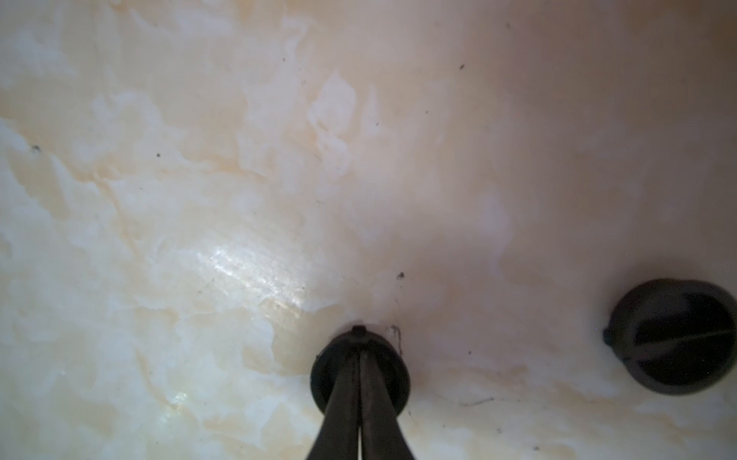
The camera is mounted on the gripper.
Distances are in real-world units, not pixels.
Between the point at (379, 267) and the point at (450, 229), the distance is 3 cm.
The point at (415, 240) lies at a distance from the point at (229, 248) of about 7 cm.
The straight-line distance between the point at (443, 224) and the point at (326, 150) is 5 cm.
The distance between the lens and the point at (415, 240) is 9 cm.
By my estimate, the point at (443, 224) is 9 cm from the camera.
